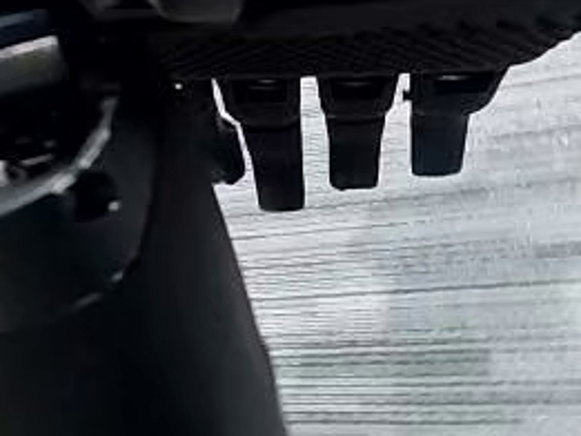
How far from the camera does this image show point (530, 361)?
0.550 m

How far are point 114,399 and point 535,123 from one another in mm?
583

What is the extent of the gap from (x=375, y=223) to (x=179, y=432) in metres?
0.534

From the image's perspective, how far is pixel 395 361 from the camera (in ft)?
1.887

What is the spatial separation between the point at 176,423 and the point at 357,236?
1.748 feet

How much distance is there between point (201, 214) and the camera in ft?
0.273

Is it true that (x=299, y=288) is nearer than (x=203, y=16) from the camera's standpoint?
No

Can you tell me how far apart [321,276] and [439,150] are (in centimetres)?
48.0

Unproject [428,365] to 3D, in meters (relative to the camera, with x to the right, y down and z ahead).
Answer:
(0.117, 0.125, 0.567)

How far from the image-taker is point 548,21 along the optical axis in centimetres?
6.4

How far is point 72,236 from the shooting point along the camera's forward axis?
6.9 cm

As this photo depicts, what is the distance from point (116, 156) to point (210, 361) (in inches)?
1.22

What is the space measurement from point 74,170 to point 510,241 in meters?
0.554

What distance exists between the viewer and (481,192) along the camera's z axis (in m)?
0.595

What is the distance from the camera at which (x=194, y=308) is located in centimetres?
8.3

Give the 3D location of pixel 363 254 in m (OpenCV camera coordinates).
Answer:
(0.067, 0.033, 0.606)

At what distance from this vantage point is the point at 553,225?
1.884ft

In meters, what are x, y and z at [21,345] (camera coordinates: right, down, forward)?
(-0.029, 0.014, 0.073)

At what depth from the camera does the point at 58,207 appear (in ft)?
0.221
